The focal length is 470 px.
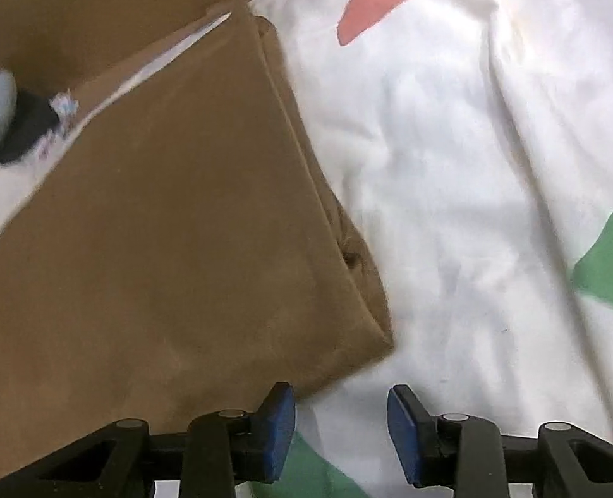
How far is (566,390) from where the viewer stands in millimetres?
125

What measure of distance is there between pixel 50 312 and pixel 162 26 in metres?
0.357

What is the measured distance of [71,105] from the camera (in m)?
0.628

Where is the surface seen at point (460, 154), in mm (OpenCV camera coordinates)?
(63, -40, 187)

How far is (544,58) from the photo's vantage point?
17.5 cm

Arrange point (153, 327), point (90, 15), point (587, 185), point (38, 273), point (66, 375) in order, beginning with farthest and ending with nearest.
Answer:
point (90, 15) > point (38, 273) > point (66, 375) > point (153, 327) > point (587, 185)

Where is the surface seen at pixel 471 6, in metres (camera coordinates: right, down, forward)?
(0.082, -0.128, 0.211)

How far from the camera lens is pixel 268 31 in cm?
30.8

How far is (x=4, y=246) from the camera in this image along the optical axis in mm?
480

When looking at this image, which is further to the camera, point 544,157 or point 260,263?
point 260,263

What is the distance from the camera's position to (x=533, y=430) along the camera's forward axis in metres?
0.126

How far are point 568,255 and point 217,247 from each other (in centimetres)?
16.8

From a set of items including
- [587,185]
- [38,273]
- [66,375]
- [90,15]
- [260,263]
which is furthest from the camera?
[90,15]

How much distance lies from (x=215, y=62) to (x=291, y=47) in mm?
62

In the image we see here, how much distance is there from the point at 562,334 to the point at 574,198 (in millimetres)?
47

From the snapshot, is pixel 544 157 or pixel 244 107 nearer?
pixel 544 157

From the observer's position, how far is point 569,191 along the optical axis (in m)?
0.144

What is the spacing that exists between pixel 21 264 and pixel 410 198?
42.7 cm

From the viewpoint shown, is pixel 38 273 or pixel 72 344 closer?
pixel 72 344

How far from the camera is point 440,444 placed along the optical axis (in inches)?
3.61

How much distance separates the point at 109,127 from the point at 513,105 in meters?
0.357

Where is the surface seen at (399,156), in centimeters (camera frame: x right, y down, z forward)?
(4.1, -4.2, 20.8)

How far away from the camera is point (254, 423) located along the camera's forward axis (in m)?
0.099
